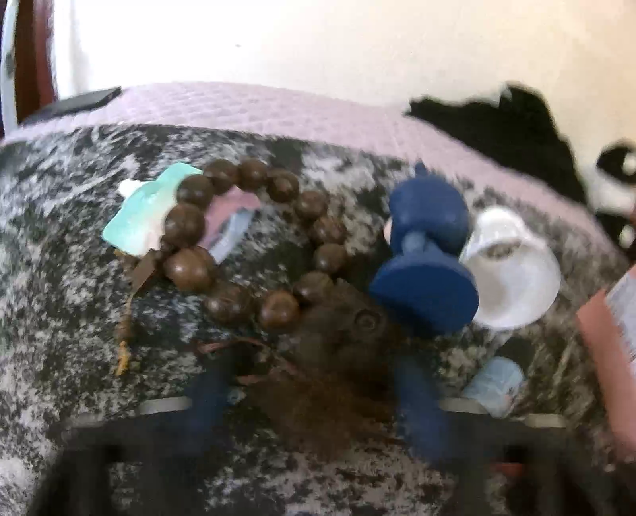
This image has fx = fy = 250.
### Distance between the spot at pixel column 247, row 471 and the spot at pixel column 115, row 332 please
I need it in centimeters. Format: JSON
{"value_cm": 10.2}

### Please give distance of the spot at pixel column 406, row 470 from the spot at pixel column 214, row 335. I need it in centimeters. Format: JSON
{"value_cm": 12.4}

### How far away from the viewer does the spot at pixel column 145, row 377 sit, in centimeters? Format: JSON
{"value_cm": 9.8}

